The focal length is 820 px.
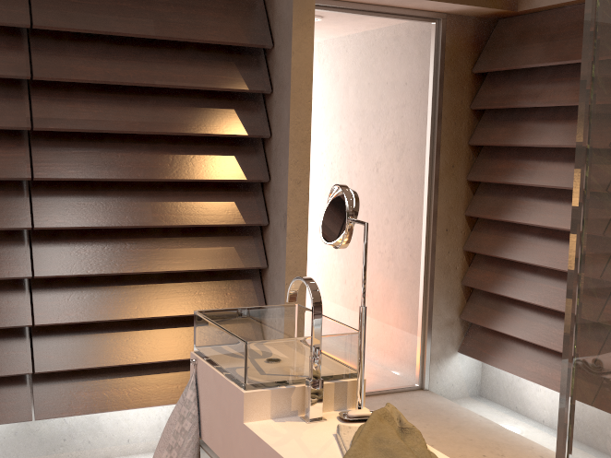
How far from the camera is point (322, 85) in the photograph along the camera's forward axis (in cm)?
399

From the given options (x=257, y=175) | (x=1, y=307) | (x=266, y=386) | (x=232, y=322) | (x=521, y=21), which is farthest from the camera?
(x=521, y=21)

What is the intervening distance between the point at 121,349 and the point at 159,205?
2.00 feet

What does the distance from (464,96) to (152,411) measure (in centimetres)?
226

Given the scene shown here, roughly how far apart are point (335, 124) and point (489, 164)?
865mm

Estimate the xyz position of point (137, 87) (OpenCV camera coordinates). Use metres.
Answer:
(-0.68, -0.58, 3.34)

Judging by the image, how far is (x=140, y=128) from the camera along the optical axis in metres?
3.27

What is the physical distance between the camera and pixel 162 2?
3332mm

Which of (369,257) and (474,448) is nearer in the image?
(474,448)

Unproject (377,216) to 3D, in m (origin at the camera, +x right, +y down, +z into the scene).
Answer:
(0.37, -0.07, 4.21)

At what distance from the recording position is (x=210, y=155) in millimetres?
3463

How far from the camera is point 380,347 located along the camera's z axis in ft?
14.1

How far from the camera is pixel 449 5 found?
398 cm

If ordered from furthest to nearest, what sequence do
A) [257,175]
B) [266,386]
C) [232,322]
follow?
1. [257,175]
2. [232,322]
3. [266,386]

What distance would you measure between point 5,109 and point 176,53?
719 millimetres

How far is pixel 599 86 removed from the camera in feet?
3.20

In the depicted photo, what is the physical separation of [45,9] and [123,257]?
3.29ft

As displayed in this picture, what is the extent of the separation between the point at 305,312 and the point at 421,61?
7.07 ft

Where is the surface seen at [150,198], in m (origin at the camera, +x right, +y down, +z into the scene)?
(-0.64, -0.13, 3.37)

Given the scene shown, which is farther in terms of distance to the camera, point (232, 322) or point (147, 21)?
point (147, 21)

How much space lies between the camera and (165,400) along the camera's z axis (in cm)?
344

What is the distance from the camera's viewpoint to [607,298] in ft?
3.18

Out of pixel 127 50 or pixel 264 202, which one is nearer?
pixel 127 50
